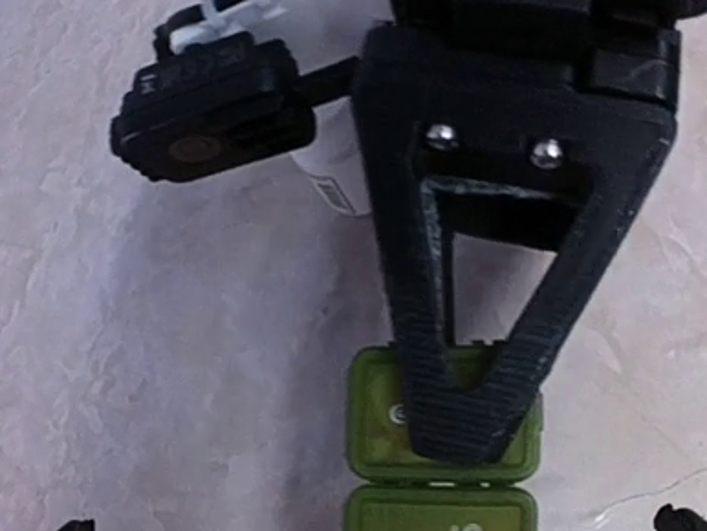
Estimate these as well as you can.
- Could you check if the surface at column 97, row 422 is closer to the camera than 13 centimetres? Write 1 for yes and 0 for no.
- 0
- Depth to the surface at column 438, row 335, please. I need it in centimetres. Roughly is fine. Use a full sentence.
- From where the picture was taken, the surface at column 438, row 335 is about 12 centimetres away.
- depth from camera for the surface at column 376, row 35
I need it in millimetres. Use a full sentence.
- The surface at column 376, row 35 appears at a camera distance of 125 millimetres.
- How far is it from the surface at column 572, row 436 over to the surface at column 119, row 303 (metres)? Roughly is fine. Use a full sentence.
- The surface at column 572, row 436 and the surface at column 119, row 303 sit about 0.20 metres from each other.
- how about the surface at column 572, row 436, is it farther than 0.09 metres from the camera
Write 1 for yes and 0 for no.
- 1
